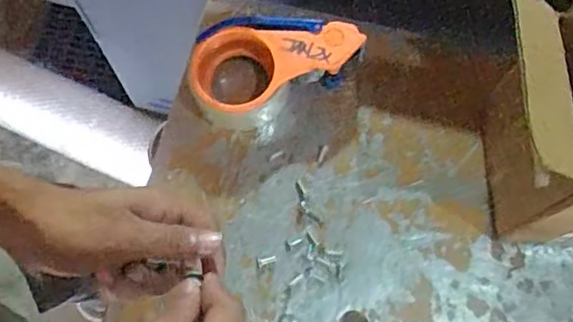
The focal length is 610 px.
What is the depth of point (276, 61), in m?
0.539
